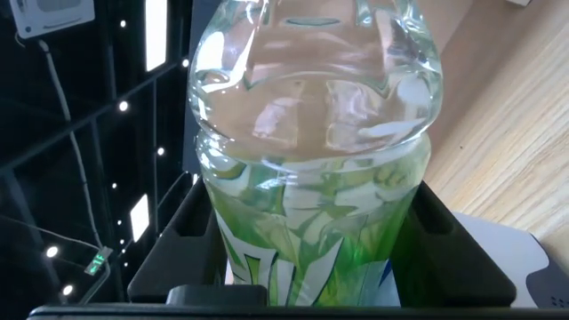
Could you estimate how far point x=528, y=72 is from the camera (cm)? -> 21.0 centimetres
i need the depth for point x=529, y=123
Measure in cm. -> 19.4 centimetres
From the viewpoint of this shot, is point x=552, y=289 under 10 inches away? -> yes
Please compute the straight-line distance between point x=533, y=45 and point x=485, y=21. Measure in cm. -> 9.5 centimetres
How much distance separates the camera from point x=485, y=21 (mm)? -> 289 millimetres
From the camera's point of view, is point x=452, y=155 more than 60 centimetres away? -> no
